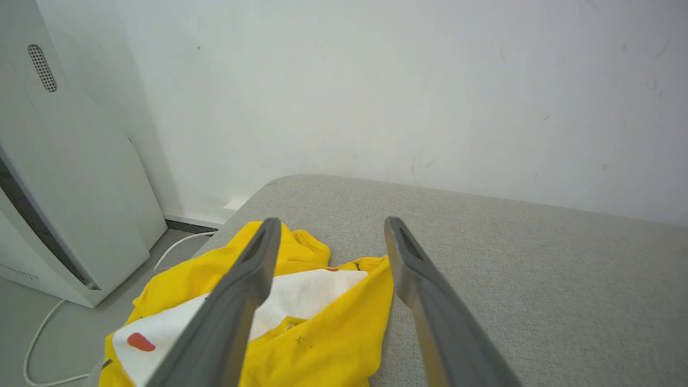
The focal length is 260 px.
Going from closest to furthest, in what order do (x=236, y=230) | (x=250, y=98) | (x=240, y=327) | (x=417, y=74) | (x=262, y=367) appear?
(x=240, y=327), (x=262, y=367), (x=236, y=230), (x=417, y=74), (x=250, y=98)

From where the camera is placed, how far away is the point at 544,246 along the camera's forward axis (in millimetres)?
328

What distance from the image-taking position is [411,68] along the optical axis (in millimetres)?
524

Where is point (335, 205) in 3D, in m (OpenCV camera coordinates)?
(-0.010, 0.028, 0.419)

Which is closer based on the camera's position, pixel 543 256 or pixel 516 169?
pixel 543 256

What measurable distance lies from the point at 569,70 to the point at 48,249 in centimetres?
109.5

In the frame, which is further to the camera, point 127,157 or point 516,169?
point 127,157

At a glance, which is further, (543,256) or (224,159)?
(224,159)

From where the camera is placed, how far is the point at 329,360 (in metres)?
0.18

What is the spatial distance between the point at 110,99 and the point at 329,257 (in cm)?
83.4

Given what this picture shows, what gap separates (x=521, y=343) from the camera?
0.22 meters

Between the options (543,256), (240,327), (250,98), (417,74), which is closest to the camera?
(240,327)

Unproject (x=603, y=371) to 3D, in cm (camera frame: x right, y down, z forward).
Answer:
(21.4, 14.9, 19.7)

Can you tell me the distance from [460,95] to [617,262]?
37.0 centimetres

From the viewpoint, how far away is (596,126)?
494 mm

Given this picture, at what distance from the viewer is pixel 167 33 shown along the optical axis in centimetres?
59.4

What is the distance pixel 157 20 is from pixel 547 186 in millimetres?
962

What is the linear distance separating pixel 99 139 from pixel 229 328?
79.8 centimetres

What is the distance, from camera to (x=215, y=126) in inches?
27.58

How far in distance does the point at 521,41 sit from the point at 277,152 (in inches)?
22.64

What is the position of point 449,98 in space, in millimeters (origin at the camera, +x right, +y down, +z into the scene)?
(222, -183, 535)

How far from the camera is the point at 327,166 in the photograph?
686 mm

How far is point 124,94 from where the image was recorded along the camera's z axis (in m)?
0.71
